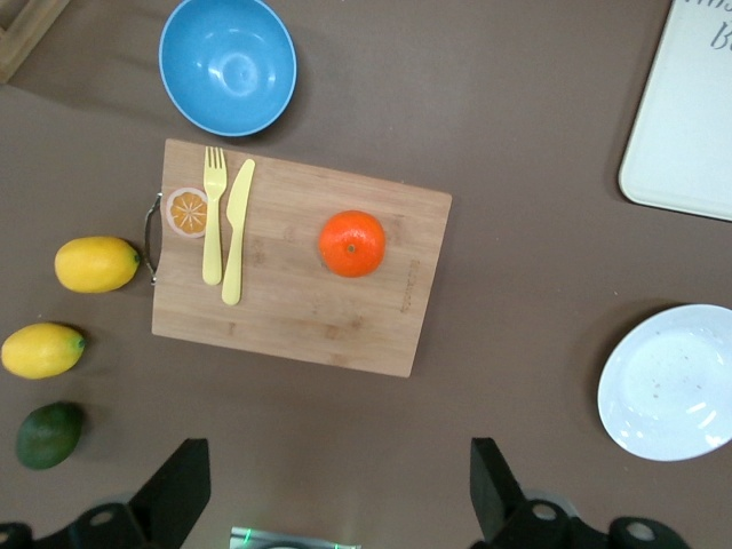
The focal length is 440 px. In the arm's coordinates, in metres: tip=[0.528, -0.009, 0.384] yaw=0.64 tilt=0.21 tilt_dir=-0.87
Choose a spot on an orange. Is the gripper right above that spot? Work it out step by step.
Orange: pixel (351, 243)
Going straight down, the gripper lands at: (355, 249)
Offset right in the image ≈ -0.004 m
Offset up in the image ≈ 0.007 m
Image right, in the arm's axes = (cos(yaw), sin(yaw)) = (cos(0.64), sin(0.64)) = (0.802, 0.597)
Image up, in the arm's axes = (-sin(yaw), cos(yaw)) = (-0.597, 0.802)
Move = offset right × image right + offset up × image up = -0.004 × (0.802, 0.597) + 0.007 × (-0.597, 0.802) = (-0.007, 0.003) m
New position = tip + move = (0.528, -0.009) + (-0.007, 0.003) = (0.521, -0.006) m
Length of the move = √((-0.007)² + 0.003²) = 0.008 m
Lined up (within 0.02 m)? 0.008 < 0.02, so yes
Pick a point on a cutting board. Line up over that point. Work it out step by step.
Cutting board: pixel (299, 311)
Going straight down, the gripper lands at: (355, 249)
Offset right in the image ≈ -0.072 m
Offset up in the image ≈ -0.091 m
Image right, in the arm's axes = (cos(yaw), sin(yaw)) = (cos(0.64), sin(0.64)) = (0.802, 0.597)
Image up, in the arm's axes = (-sin(yaw), cos(yaw)) = (-0.597, 0.802)
Move = offset right × image right + offset up × image up = -0.072 × (0.802, 0.597) + (-0.091) × (-0.597, 0.802) = (-0.003, -0.116) m
New position = tip + move = (0.528, -0.009) + (-0.003, -0.116) = (0.525, -0.125) m
Length of the move = √((-0.003)² + (-0.116)²) = 0.116 m
Lined up to begin with (within 0.02 m)? 0.116 ≥ 0.02, so no
